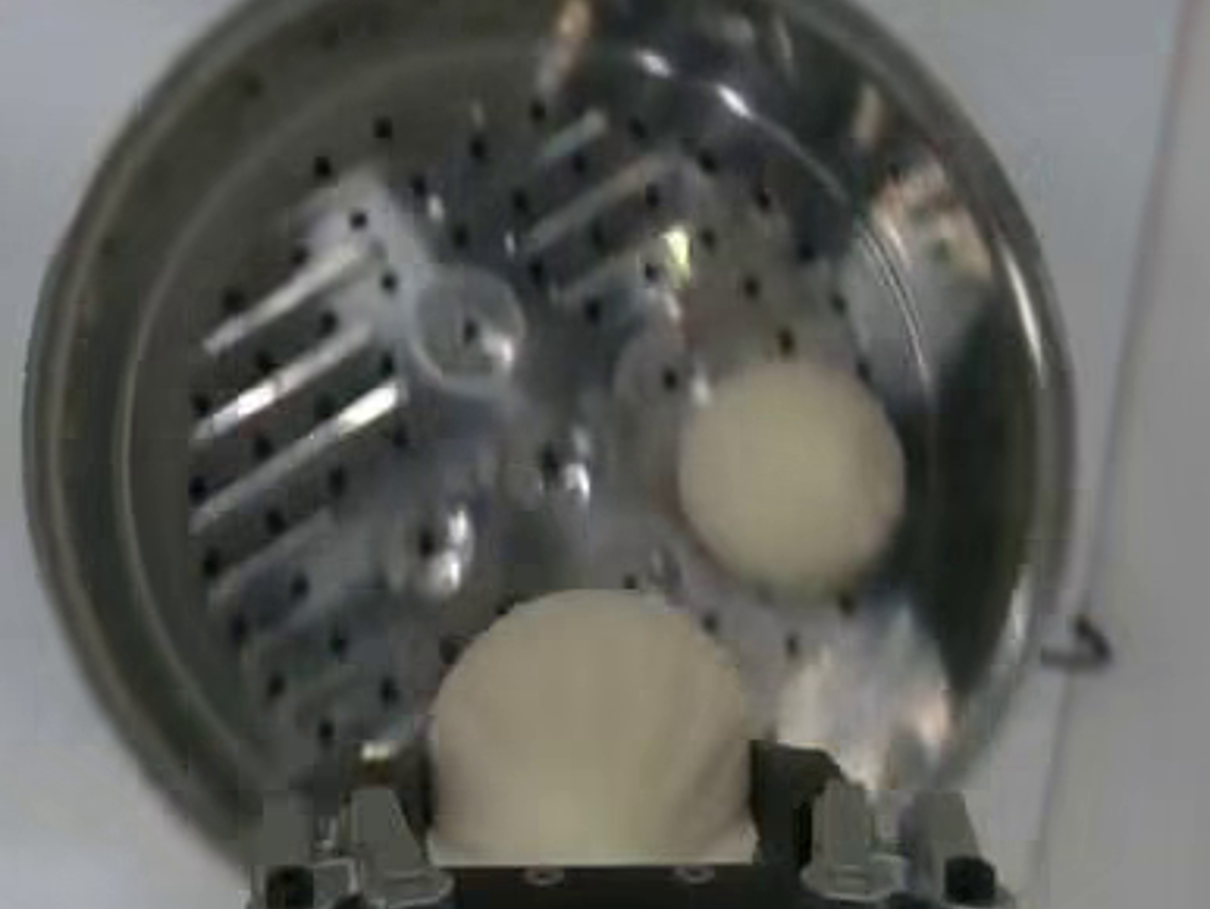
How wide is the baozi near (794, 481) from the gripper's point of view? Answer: Just about 71 millimeters.
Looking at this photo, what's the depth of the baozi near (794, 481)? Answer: 314 millimeters or so.
